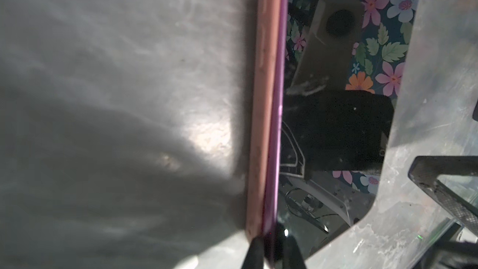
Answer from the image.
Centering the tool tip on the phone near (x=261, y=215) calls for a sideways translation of 4 mm left.
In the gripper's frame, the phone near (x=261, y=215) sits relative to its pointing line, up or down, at 17 mm up.
